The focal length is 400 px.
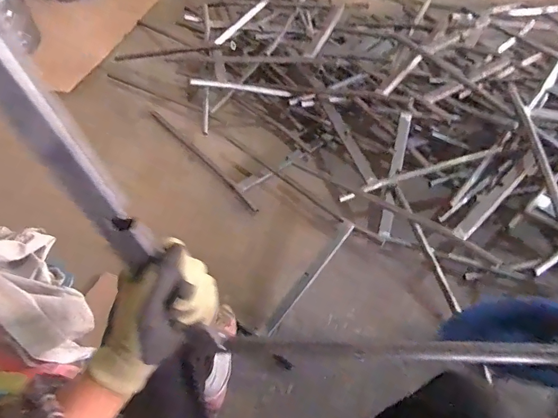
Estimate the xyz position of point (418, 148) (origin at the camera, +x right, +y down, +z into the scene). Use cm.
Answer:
(42.9, -18.4, 129.9)

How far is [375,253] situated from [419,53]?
62.8 centimetres

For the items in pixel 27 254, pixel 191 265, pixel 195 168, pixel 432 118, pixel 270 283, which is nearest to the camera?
pixel 191 265

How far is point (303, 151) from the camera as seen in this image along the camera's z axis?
1.363 meters

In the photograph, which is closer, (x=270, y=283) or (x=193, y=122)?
(x=270, y=283)

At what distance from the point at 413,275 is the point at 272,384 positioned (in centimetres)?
47.3

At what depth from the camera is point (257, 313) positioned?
99.8cm

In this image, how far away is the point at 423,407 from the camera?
53.4cm

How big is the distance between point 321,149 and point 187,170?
18.91 inches

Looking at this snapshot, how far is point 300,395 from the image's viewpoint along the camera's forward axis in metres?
0.912

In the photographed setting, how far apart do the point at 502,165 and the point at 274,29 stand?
35.98 inches

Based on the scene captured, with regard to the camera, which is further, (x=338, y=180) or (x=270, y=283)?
(x=338, y=180)

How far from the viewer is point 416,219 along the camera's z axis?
1142mm

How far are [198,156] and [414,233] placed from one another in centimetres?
76.7

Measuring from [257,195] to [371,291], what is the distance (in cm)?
46.3

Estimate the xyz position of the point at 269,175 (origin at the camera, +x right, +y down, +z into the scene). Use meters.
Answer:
(-0.032, -0.102, 1.273)

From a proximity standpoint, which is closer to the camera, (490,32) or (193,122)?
(193,122)

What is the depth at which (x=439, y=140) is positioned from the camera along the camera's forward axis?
1309 millimetres

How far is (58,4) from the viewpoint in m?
1.997

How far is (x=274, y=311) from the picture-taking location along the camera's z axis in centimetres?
100.2

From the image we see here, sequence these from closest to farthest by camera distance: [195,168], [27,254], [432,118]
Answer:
[27,254] < [432,118] < [195,168]

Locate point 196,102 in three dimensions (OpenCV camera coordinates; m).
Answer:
(-0.327, -0.414, 1.573)

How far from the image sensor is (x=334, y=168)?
1371mm
